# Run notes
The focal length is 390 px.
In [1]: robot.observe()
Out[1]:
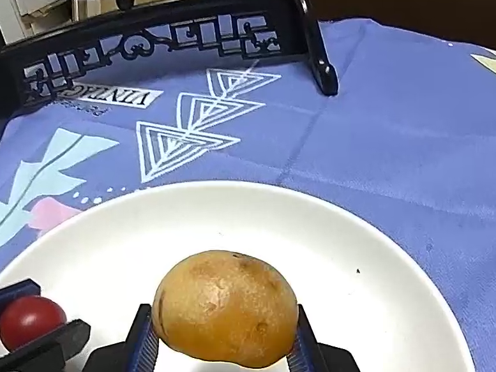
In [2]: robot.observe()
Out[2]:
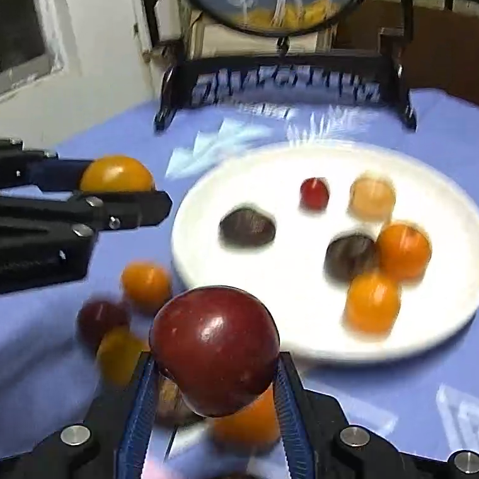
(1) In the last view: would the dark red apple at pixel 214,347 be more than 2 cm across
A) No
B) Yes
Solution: B
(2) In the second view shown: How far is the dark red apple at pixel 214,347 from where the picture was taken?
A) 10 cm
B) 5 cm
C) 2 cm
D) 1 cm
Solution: A
